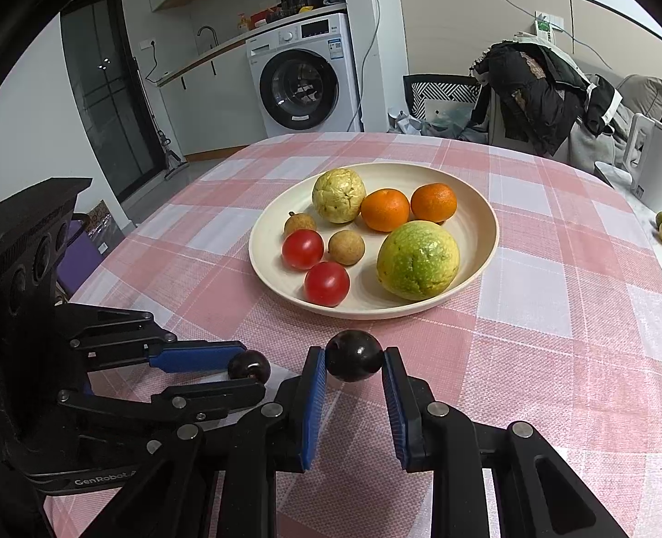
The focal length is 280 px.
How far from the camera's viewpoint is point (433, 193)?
0.191 metres

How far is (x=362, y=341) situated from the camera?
107 mm

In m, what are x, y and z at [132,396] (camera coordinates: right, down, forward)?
(-0.138, 0.082, 0.141)

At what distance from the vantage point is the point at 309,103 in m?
1.295

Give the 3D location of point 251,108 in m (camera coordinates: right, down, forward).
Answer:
(-0.487, -0.953, 1.429)

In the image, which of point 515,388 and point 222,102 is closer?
point 515,388

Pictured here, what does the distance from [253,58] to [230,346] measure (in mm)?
1484

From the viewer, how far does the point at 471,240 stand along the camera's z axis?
18.7cm

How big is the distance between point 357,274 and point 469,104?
1.541m

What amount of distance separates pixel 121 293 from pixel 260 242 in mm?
167

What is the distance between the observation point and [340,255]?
7.17 inches

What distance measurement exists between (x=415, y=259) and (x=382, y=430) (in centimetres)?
8.5

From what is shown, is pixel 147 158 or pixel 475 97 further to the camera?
pixel 147 158

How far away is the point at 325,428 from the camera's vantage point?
0.385 feet

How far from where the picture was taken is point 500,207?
8.60 inches

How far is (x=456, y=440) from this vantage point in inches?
2.13
